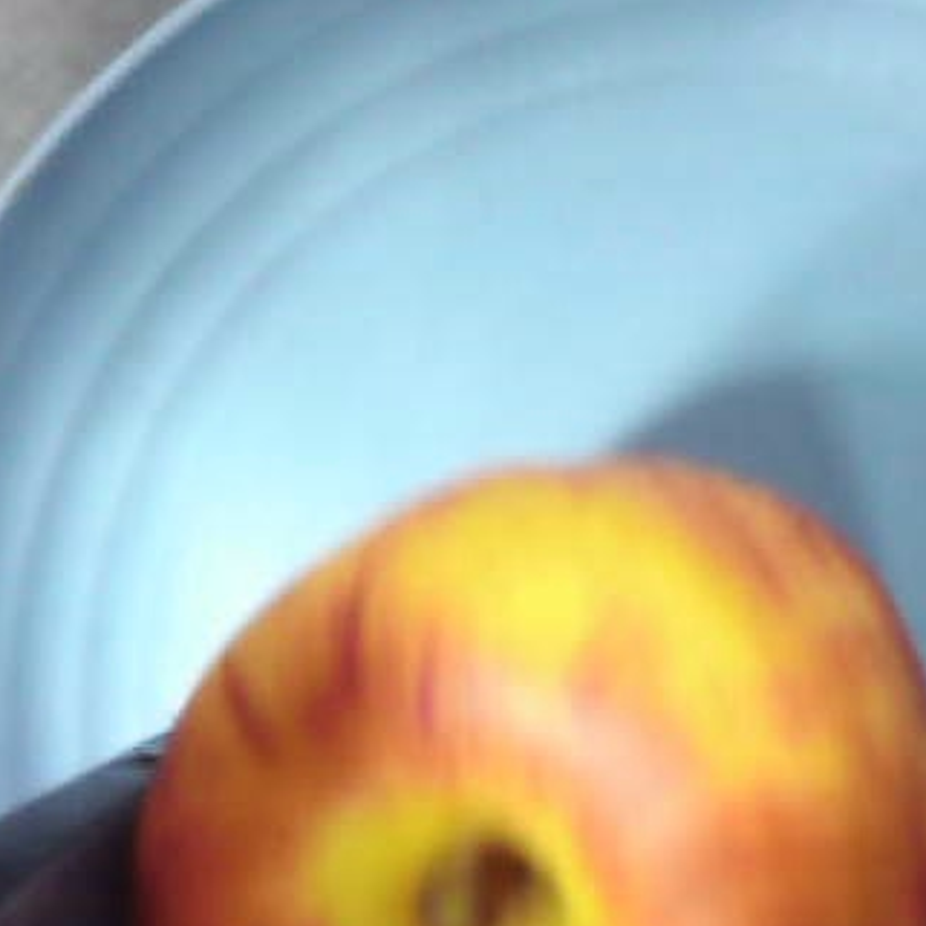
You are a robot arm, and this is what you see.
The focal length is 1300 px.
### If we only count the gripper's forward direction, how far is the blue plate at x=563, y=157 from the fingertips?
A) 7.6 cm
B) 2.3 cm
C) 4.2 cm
C)

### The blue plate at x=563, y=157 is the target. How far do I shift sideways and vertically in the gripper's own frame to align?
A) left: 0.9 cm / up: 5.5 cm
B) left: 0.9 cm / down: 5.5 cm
A)

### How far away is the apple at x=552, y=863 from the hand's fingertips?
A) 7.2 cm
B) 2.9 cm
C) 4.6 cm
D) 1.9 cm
C)

